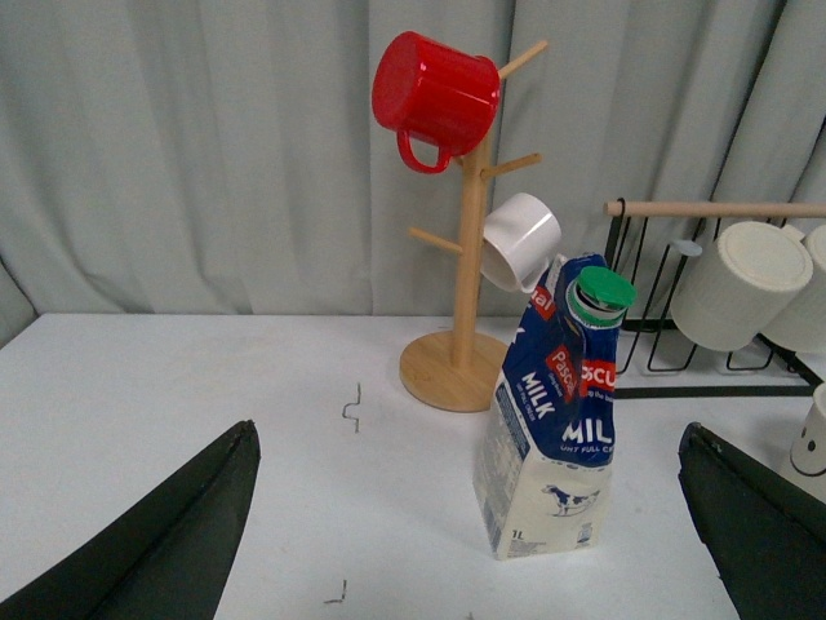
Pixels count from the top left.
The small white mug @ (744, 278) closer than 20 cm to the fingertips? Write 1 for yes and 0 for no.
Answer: 0
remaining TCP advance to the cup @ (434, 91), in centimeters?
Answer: ~29.7 cm
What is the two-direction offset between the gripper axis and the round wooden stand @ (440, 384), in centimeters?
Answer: right: 1.9 cm; down: 24.1 cm
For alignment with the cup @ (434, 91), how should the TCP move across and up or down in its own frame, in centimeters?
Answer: right: 0.6 cm; up: 2.9 cm
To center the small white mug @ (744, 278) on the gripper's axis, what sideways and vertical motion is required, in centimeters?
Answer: right: 26.0 cm; down: 11.0 cm
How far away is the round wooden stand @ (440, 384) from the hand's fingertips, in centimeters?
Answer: ~40.9 cm
